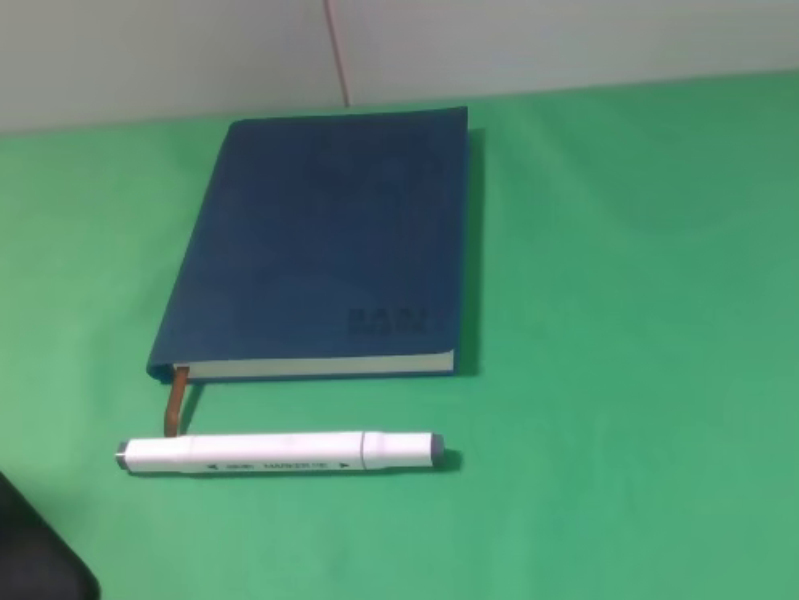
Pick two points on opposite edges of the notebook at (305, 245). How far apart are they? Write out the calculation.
Real size ≈ 15.8 cm
Endpoints: (186, 249), (463, 240)
Size in pixels = √((463 - 186)² + (249 - 240)²) = 277 px
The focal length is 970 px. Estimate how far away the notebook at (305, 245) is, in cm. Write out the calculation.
Depth = focal length · real size / size in pixels = 970 · 15.8 / 277 = 55.3 cm
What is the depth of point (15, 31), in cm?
63.3
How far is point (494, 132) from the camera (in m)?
0.638
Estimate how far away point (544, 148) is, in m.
0.622
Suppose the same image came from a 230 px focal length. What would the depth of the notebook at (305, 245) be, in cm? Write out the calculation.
Depth = focal length · real size / size in pixels = 230 · 15.8 / 277 = 13.1 cm
